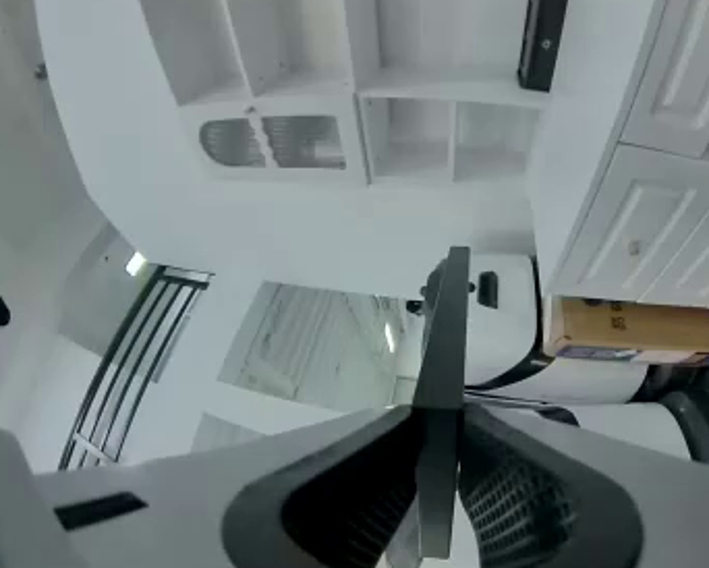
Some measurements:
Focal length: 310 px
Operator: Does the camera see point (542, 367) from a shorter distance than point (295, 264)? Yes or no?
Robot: yes
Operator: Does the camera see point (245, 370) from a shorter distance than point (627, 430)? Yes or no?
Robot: no
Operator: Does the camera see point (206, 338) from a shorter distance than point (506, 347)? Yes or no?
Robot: no
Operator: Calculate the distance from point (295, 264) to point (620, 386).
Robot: about 176.6 cm
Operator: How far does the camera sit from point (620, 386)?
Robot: about 80.7 cm
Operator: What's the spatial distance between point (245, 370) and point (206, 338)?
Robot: about 33.1 cm
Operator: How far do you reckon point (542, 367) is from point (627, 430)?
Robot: about 33.2 cm
